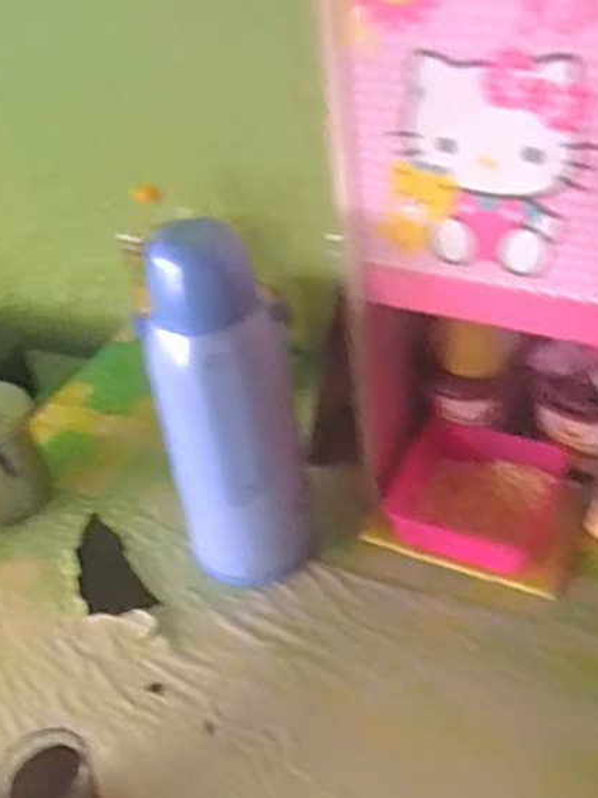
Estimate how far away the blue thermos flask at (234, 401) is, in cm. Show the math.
Opposite edges: (181, 218), (266, 583)
True size ~ 36.1 cm
Size in the image = sqrt((266 - 181)**2 + (583 - 218)**2) = 375 px
Focal length ~ 830 px
Distance from the camera = focal length * true size / size in the image = 830 * 36.1 / 375 = 79.9 cm
